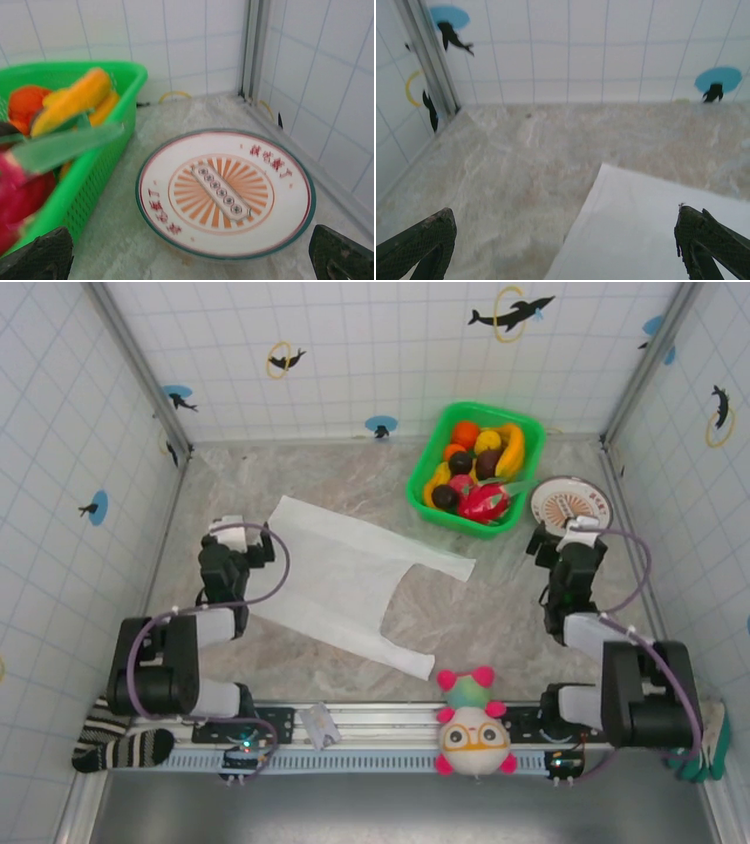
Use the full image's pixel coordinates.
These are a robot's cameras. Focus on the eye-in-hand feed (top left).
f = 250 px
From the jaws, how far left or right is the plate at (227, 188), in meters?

0.046 meters to the right

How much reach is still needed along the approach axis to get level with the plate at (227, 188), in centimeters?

Approx. 17.4 centimeters

